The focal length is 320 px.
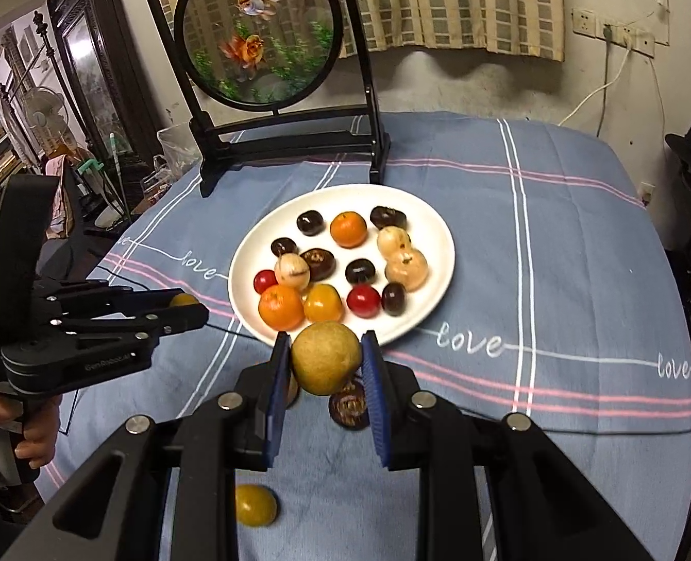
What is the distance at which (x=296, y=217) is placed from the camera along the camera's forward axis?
1.408 feet

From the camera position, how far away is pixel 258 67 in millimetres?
417

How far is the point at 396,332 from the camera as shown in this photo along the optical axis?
0.269 metres

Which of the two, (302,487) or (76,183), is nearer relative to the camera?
(302,487)

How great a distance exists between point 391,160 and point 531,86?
749mm

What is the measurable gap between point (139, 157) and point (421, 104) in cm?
140.7

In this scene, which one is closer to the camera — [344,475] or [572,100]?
[344,475]

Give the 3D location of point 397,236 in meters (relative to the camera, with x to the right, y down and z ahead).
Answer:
(0.056, -0.047, 0.339)

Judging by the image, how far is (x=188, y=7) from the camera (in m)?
0.330

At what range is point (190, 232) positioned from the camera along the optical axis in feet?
1.589

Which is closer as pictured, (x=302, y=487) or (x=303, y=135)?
(x=302, y=487)

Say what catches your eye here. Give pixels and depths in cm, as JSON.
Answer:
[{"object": "small yellow fruit", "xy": [255, 506], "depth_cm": 19.3}]

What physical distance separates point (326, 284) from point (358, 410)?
5.00 inches

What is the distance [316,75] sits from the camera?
0.415 m

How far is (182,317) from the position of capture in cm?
18.6

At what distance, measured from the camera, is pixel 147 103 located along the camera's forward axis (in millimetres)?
1224

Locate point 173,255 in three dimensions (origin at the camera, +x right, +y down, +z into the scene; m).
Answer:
(-0.275, -0.038, 0.452)

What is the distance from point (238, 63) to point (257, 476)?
57.3 centimetres
